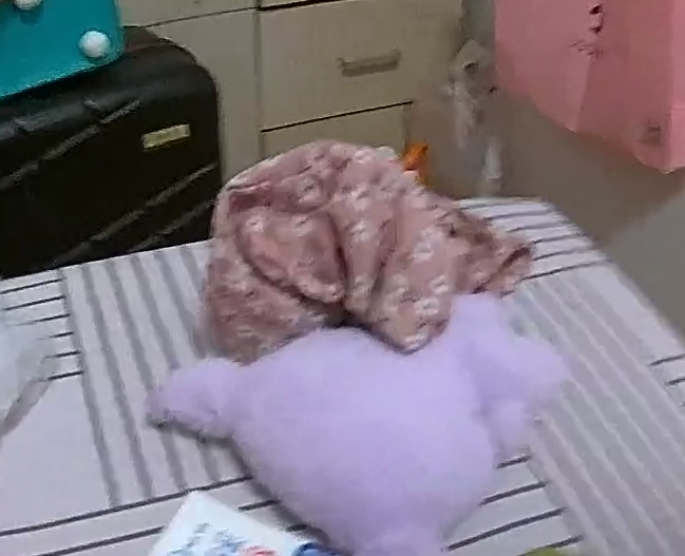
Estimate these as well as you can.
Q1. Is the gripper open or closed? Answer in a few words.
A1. Can't tell, no gripper visible

Q2. i need the depth for the pink bag at (601,35)
(Unit: metres) Tell me briefly.
A2. 0.816 m, roughly.

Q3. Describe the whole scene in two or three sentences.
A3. A fuzzy light purple plush item and a crumpled dusty pink patterned cloth lie on a surface covered in white fabric with dark stripes. Behind them are a black ridged suitcase with a teal object on top and a beige cabinet with drawers. Something pink hangs at the upper right.

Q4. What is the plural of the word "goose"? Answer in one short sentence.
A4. The plural of "goose" is "geese".

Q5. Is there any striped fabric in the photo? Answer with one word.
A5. Yes

Q6. Please tell me whether the purple plush at (381,418) or the black suitcase at (63,160) is farther from the camera. Answer in a sentence.
A6. That would be the black suitcase.

